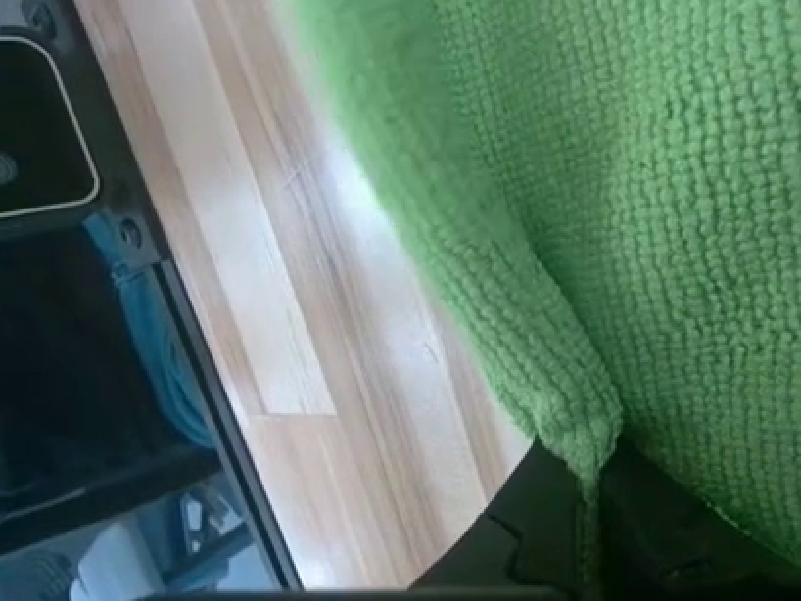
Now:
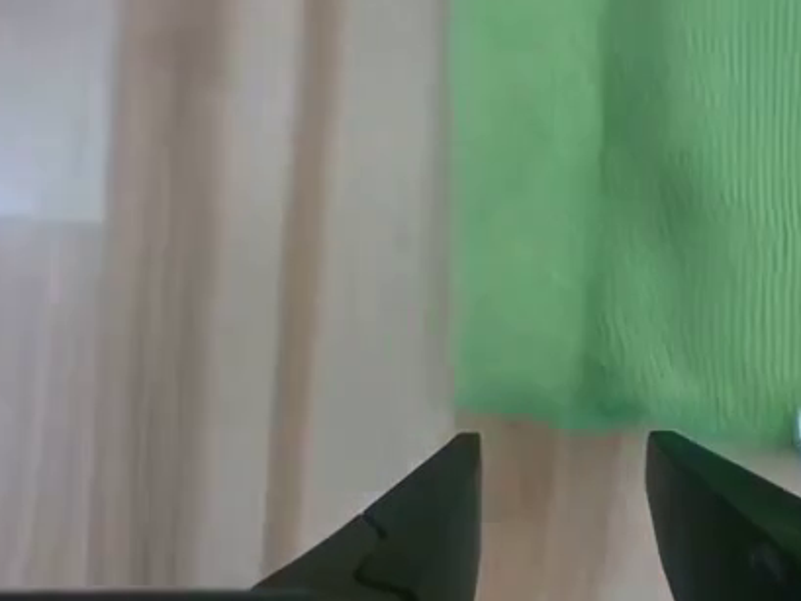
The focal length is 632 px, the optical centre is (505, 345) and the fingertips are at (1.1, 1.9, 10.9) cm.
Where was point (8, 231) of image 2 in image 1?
[293, 421]
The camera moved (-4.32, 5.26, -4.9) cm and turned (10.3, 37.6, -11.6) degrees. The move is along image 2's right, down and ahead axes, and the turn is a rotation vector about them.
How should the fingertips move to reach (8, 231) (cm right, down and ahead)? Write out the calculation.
In image 1: (293, 421)
Lens distortion: small
Corrected for the turn = (293, 421) rotated by (-10.3, -37.6, 11.6) degrees = (-516, 500)
Parallax in x = -516 - 8 = -524 px
Pixels from centre = -516 - 505 = -1021 px
Depth = (focal length * move right - pixels from centre * move ahead) / parallax = (632 * (-4.32) - (-1021) * (-4.9)) / (-524) = (-2730.24 - 5002.9) / (-524) = -7733.14 / (-524) = 14.8 cm
Right of the camera ≈ -11.8 cm
Down from the camera ≈ -2.7 cm
Offset = (right, down, depth) - fingertips = (-11.8, -2.7, 14.8) - (1.1, 1.9, 10.9) = (-12.9, -4.6, 3.9) cm
Between the fingers? no
